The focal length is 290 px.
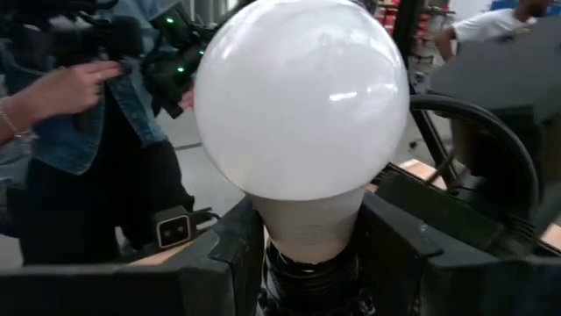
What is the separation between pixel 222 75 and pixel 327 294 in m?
0.077

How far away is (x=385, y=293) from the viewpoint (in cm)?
7.7

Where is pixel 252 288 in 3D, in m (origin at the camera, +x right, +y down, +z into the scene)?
(-0.008, 0.037, 0.079)

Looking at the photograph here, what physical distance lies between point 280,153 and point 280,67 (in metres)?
0.018

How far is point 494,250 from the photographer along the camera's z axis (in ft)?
0.408

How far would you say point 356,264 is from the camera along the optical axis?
0.319ft

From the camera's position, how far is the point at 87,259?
0.542 meters

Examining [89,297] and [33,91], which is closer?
[89,297]

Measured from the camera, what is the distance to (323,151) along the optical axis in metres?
0.060

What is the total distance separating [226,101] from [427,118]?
519 mm

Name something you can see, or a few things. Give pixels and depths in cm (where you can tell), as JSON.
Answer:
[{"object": "person", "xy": [79, 104]}, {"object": "white lightbulb", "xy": [301, 96], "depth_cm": 5.8}]

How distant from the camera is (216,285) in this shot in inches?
1.89

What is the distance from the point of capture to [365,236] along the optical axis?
0.087 m

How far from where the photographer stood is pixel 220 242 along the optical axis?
6.5 cm

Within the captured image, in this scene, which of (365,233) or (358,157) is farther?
(365,233)

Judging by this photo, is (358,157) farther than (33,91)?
No

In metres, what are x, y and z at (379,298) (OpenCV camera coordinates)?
(0.028, 0.040, 0.081)

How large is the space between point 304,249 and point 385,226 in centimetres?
2.5
